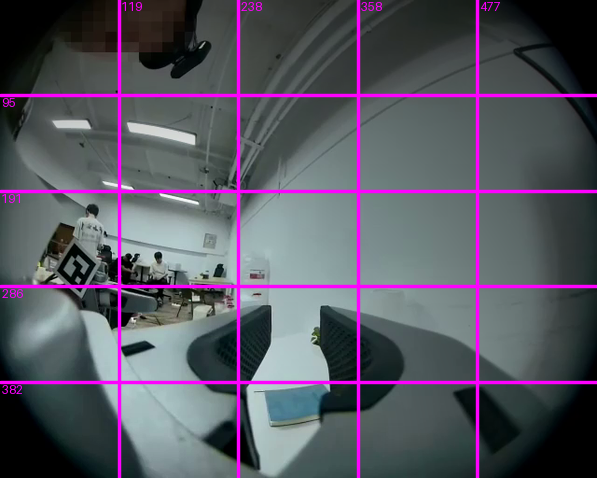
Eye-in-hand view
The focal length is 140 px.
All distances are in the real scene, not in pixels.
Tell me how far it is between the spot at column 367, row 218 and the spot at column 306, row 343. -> about 30.6 inches
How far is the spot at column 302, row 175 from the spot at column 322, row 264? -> about 37.1 inches
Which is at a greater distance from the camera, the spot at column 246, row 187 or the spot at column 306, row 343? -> the spot at column 246, row 187
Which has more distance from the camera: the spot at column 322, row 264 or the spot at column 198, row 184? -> the spot at column 198, row 184
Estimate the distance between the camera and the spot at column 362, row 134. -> about 31.3 inches
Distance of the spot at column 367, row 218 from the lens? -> about 27.4 inches
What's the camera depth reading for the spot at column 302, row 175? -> about 54.5 inches
